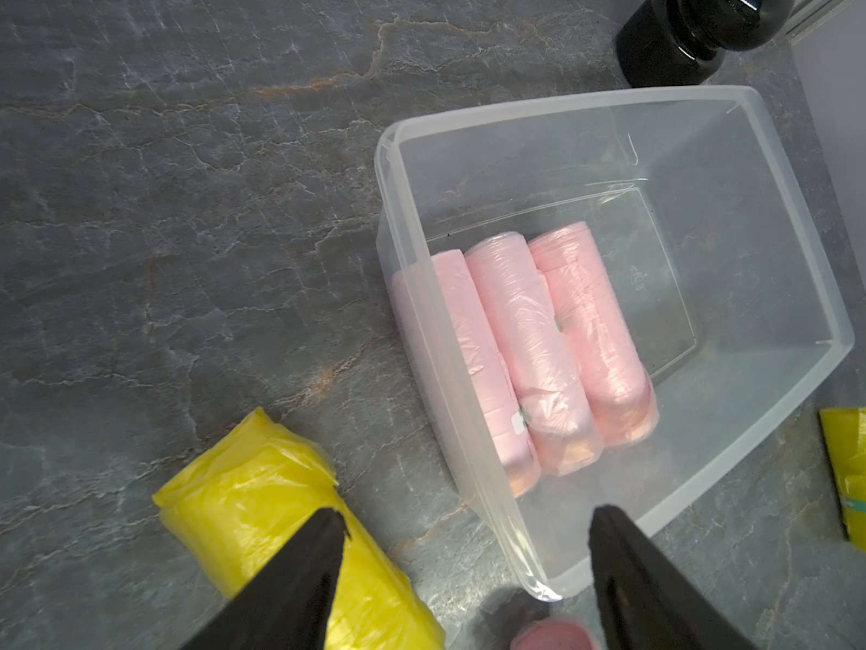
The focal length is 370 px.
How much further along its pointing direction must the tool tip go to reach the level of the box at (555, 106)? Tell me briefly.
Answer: 149 mm along the approach axis.
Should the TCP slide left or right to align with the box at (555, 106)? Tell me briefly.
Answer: Right.
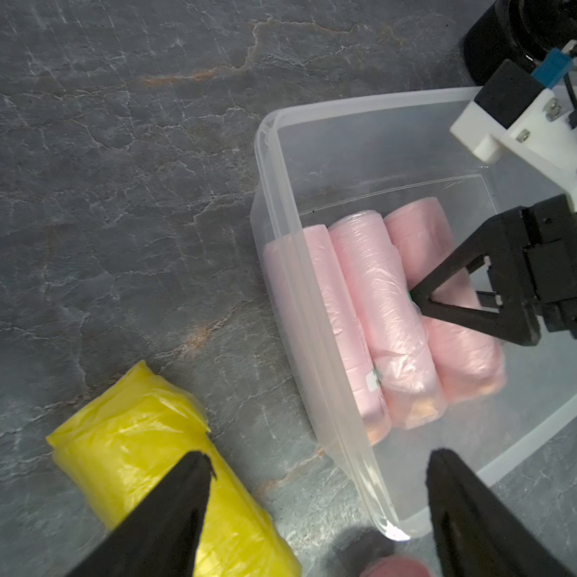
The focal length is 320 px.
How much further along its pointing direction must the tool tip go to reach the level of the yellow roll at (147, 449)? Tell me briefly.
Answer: 38 mm along the approach axis.
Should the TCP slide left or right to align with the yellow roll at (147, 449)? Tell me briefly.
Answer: Left.
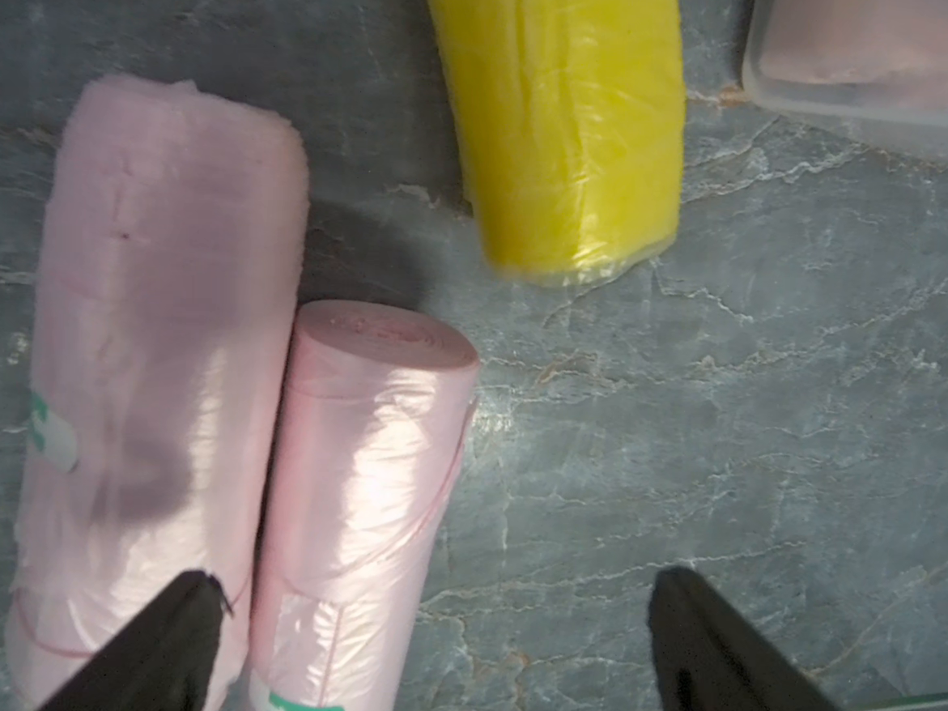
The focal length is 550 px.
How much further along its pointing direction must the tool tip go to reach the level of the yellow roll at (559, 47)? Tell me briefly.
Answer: 53 mm along the approach axis.
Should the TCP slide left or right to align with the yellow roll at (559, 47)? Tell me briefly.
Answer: Right.
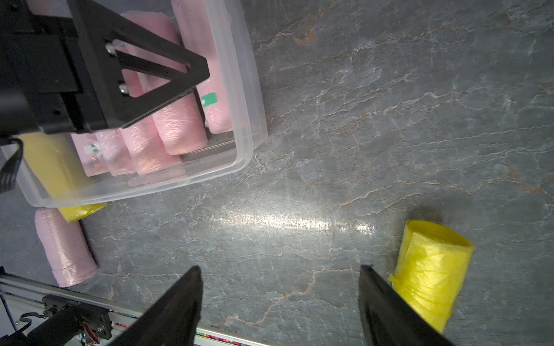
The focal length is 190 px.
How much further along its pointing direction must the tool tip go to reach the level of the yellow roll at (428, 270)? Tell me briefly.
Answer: 58 mm along the approach axis.
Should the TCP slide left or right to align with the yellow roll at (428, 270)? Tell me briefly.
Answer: Right.
